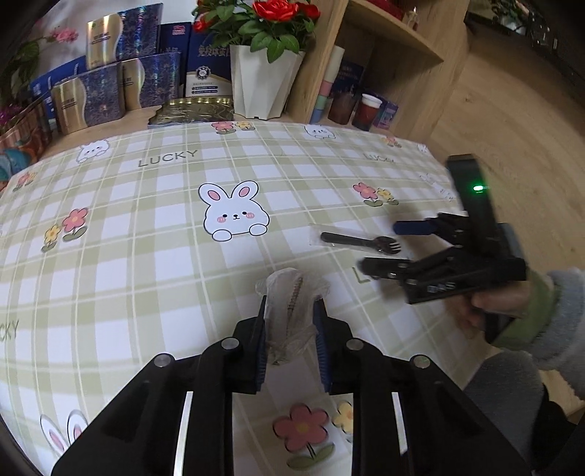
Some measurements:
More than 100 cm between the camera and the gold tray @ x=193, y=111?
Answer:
nope
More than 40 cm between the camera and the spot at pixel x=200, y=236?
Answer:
nope
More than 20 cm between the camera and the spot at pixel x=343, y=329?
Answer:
nope
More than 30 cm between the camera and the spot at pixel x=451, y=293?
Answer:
nope
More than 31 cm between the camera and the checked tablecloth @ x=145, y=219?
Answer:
nope
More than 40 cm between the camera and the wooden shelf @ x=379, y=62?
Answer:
yep
